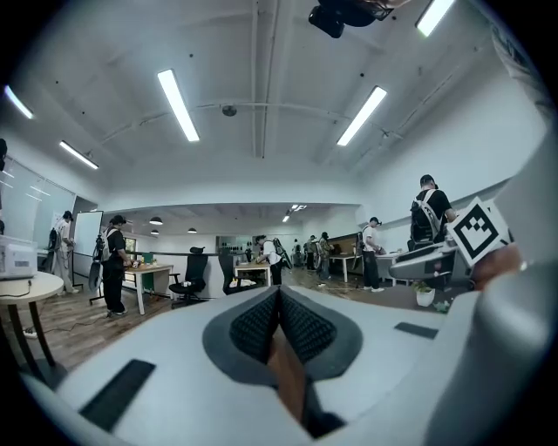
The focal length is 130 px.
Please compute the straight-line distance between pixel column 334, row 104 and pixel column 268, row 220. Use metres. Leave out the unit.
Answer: 4.44
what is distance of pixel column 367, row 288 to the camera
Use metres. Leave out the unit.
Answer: 2.49
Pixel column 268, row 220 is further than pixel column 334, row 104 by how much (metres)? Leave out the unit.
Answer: 3.69
